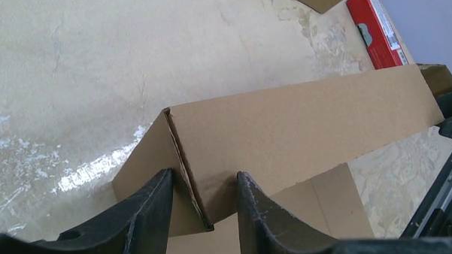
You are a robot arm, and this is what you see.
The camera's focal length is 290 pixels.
which way to nudge the arm for the cardboard @ column 286, row 134, left or right
Right
how far away is the cardboard @ column 286, row 134 from the camera in this shot
Roughly is fine.
About 169 mm
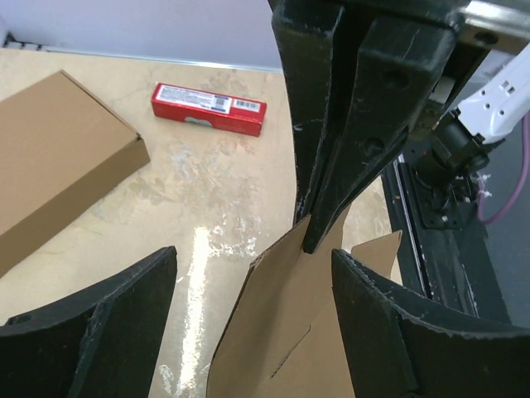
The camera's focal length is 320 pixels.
which way to nudge the arm for the small red box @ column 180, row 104, left or right
Left
how far away is the small red box from the camera in this shot
Roughly is fine.
About 528 mm
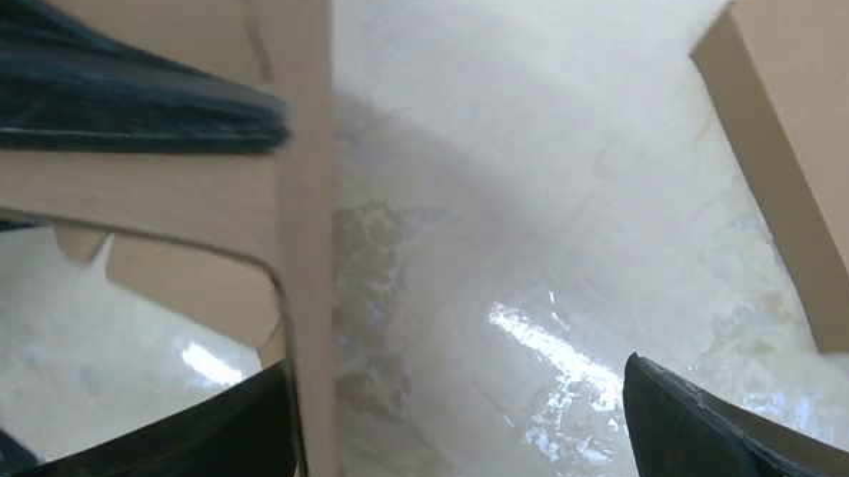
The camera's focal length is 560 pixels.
which way to nudge the arm for the cardboard @ column 805, row 60, left or right
Right
how far away is the cardboard @ column 805, row 60 from the camera in this shot
Roughly is fine.
About 383 mm
